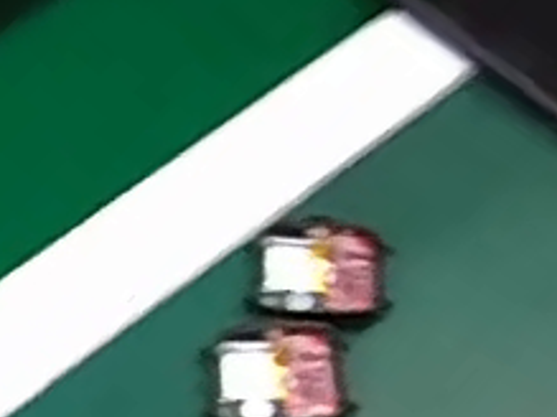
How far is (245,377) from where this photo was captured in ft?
1.526

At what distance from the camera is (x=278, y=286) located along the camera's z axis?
1.583 ft

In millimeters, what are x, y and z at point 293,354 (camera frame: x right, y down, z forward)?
(5, 48, 468)

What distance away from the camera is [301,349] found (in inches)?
18.42

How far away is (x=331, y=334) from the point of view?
1.564 ft

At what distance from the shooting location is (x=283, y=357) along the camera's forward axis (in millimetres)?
468

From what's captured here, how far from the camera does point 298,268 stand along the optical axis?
0.486m

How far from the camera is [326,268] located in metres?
0.487

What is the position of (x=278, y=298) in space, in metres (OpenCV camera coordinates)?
(0.000, 0.030, 0.479)

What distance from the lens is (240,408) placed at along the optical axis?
458mm

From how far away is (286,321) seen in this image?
0.473 meters

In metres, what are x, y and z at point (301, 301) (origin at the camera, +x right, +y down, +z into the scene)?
(0.008, 0.031, 0.478)
